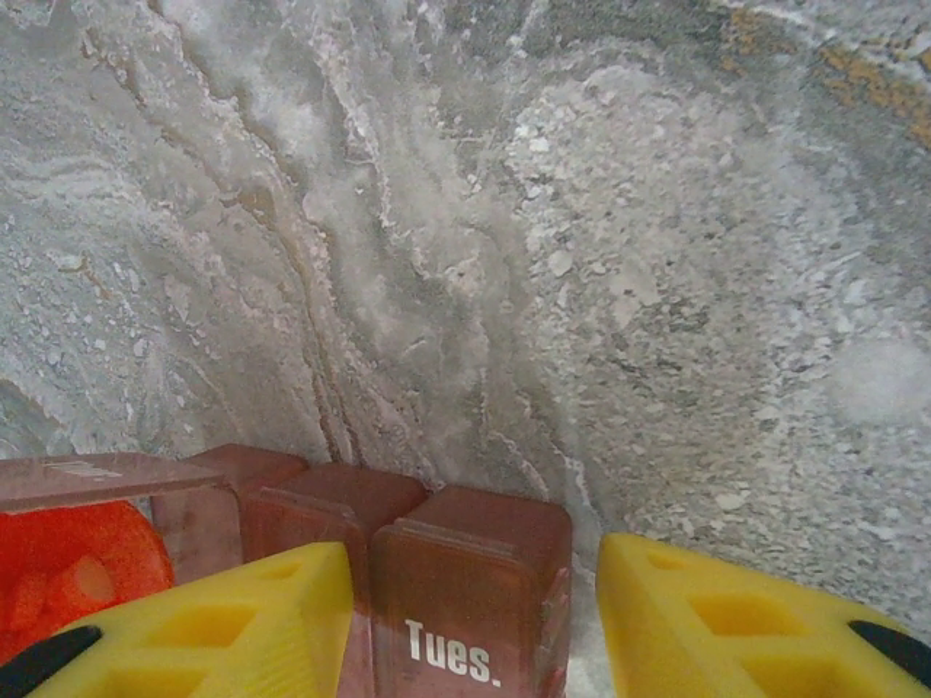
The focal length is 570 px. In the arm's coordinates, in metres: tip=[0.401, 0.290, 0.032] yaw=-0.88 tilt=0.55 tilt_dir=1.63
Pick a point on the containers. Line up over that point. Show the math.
Containers: pixel (466, 583)
Spot straight below the gripper: (473, 564)
Gap right in the picture ≈ 0.003 m
Gap up in the picture ≈ 0.002 m
Picture right, in the arm's axes = (cos(yaw), sin(yaw)) = (cos(-0.88), sin(-0.88)) = (0.637, -0.771)
Picture up, in the arm's axes = (-sin(yaw), cos(yaw)) = (0.771, 0.637)
Move = gap right · picture right + gap up · picture up = 0.003 · (0.637, -0.771) + 0.002 · (0.771, 0.637) = (0.003, -0.001) m
Goal = tip + move = (0.401, 0.290) + (0.003, -0.001) = (0.404, 0.289) m
Length of the move = √(0.003² + (-0.001)²) = 0.003 m
Lined up before the move (within 0.02 m)? 0.003 < 0.02, so yes
